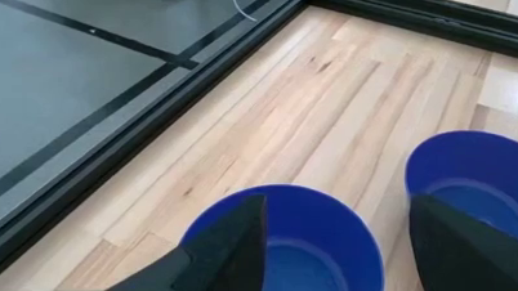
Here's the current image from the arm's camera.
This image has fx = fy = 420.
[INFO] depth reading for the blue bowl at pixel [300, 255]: 29.0 centimeters
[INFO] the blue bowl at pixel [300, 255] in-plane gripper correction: left by 1.3 centimeters, down by 11.7 centimeters
